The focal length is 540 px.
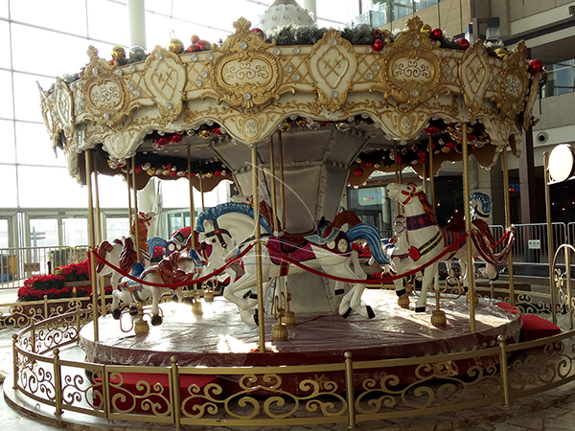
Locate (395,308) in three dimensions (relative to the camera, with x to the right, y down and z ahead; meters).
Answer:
(1.46, 1.27, 7.36)

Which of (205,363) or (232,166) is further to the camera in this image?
(232,166)

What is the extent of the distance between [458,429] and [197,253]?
390cm

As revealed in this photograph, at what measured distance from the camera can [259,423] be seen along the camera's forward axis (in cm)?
429

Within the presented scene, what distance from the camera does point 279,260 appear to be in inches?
233

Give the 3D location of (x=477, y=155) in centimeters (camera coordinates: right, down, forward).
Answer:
(281, -88, 802)

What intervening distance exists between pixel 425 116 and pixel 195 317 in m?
4.07

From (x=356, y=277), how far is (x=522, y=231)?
33.7 ft

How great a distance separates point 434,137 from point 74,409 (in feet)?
20.5

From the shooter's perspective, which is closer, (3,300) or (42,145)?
(3,300)

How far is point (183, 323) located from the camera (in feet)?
22.7

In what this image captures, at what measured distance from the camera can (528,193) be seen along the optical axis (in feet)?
49.3

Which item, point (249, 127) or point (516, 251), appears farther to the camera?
point (516, 251)

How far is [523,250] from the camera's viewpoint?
14539mm

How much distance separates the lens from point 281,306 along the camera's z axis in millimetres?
6293

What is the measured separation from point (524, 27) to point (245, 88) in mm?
16647

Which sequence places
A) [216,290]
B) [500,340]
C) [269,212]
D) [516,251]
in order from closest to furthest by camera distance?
1. [500,340]
2. [269,212]
3. [216,290]
4. [516,251]

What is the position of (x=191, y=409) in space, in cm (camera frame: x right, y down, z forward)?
(-83, 168, 470)

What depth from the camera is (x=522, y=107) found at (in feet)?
20.4

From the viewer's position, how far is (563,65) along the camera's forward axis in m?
17.3

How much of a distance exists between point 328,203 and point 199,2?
14.0m

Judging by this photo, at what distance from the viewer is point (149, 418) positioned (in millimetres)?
4469

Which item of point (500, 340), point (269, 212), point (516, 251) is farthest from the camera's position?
point (516, 251)
